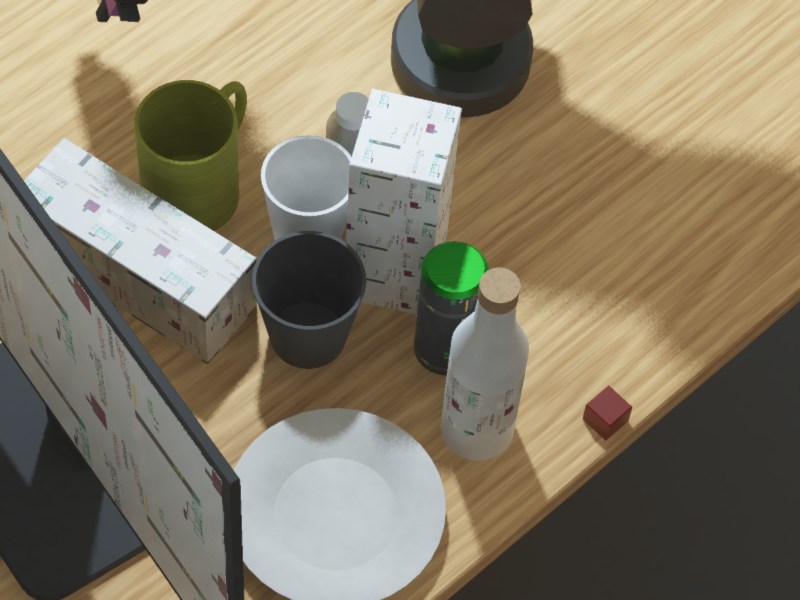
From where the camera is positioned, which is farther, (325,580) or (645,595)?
(645,595)

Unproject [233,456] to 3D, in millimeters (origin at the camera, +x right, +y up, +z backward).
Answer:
(-134, -126, -1919)

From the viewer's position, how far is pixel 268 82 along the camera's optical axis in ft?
6.901

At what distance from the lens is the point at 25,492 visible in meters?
1.884

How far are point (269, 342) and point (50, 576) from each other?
0.272 m

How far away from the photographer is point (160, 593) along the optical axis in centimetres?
185.7

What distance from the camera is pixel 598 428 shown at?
1.936 m

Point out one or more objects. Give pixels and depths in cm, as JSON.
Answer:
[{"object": "plate", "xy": [338, 506], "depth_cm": 189.7}, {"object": "mug", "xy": [187, 136], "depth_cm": 203.2}]

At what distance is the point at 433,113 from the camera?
6.055ft

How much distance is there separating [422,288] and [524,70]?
29.9 centimetres

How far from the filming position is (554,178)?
2.066 meters

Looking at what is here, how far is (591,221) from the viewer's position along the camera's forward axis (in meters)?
2.046

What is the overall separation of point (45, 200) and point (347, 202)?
24.6cm

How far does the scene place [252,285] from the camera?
74.57 inches

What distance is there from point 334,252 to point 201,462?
480 mm

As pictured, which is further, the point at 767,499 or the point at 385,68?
the point at 767,499

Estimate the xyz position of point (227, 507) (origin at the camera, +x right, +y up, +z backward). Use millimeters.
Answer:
(-107, -129, -1479)

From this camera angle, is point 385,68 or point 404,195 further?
point 385,68
